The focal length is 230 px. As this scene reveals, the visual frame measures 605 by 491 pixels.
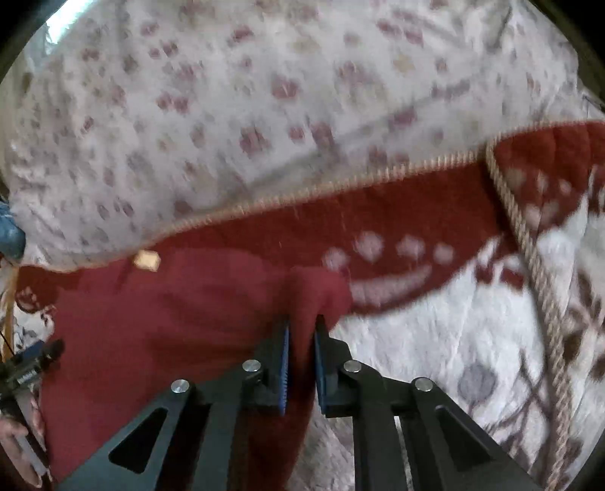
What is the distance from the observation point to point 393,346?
0.116 m

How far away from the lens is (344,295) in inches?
5.17

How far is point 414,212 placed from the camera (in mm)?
176

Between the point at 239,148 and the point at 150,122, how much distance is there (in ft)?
0.413

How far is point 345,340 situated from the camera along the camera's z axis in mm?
126

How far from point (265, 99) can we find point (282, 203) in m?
0.107

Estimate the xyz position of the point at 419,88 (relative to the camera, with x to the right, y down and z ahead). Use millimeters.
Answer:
(113, -160, 152)

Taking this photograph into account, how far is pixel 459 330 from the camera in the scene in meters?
0.108

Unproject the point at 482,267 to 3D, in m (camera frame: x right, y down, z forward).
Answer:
(0.132, 0.006, 0.128)

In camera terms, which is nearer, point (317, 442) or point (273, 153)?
point (317, 442)

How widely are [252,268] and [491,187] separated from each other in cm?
22.9

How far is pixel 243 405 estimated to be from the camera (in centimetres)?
5.9

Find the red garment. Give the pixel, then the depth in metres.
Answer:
(181, 324), 0.140 metres

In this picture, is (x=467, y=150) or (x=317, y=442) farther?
(x=467, y=150)

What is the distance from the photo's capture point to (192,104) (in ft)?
0.607

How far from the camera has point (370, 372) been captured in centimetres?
7.2

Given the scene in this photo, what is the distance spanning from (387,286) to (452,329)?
0.052 m

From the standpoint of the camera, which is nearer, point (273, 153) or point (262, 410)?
point (262, 410)
